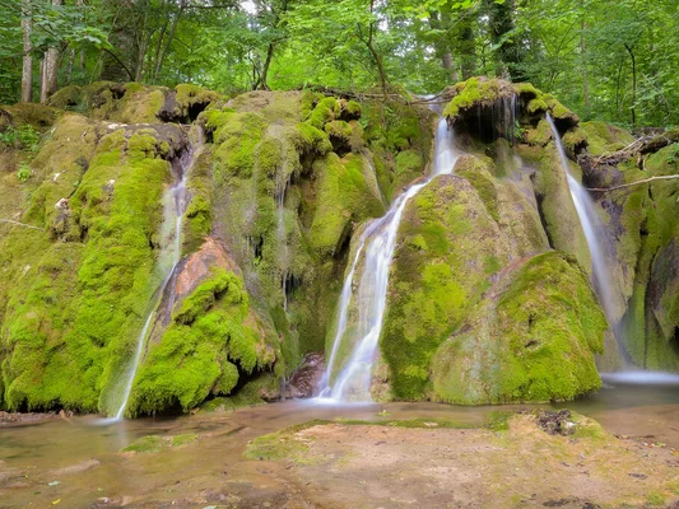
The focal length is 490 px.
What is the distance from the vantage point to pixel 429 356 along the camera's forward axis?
22.8 feet

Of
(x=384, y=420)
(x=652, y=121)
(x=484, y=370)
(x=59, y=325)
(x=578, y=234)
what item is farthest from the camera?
(x=652, y=121)

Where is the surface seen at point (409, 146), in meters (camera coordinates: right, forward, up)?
(1.76, 12.32, 2.70)

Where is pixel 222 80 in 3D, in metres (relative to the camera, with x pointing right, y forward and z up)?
(-3.74, 15.85, 5.55)

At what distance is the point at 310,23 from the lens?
10717mm

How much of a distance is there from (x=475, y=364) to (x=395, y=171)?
652 cm

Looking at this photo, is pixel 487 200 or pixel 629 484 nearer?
pixel 629 484

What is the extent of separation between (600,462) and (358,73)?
44.9 ft

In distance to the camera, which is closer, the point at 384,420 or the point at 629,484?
the point at 629,484

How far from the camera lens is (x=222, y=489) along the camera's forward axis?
3.47 meters

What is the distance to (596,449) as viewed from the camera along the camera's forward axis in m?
3.87

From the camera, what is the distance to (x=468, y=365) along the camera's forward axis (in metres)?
6.41

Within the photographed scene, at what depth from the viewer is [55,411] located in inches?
272

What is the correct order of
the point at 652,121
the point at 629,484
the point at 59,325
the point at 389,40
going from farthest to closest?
the point at 652,121, the point at 389,40, the point at 59,325, the point at 629,484

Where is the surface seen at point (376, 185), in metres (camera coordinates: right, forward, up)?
(0.79, 10.46, 1.48)

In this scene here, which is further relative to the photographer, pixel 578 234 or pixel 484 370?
pixel 578 234

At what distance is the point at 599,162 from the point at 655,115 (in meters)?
6.88

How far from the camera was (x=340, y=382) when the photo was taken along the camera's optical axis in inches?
285

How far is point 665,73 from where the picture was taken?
39.0ft

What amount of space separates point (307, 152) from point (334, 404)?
525 centimetres

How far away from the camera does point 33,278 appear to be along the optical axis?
7770 millimetres

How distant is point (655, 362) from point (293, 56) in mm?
13193

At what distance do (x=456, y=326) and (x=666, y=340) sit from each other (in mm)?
4312
